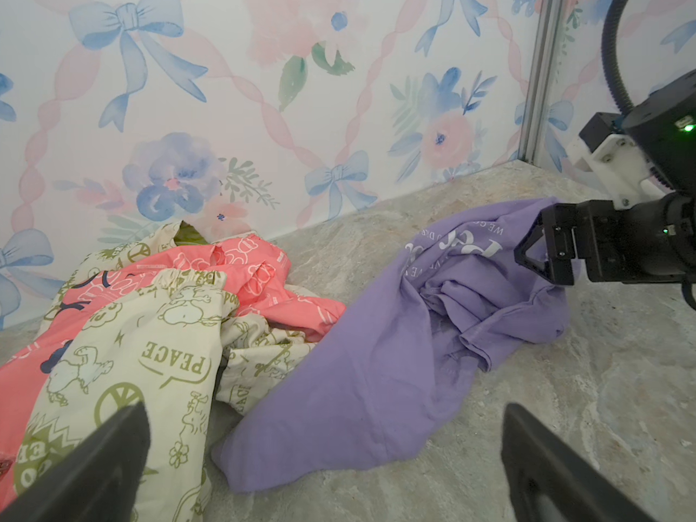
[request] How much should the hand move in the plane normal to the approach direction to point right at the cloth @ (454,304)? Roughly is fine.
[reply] 165 mm to the right; 203 mm down
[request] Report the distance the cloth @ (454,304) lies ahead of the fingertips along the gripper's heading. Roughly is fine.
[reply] approx. 286 mm
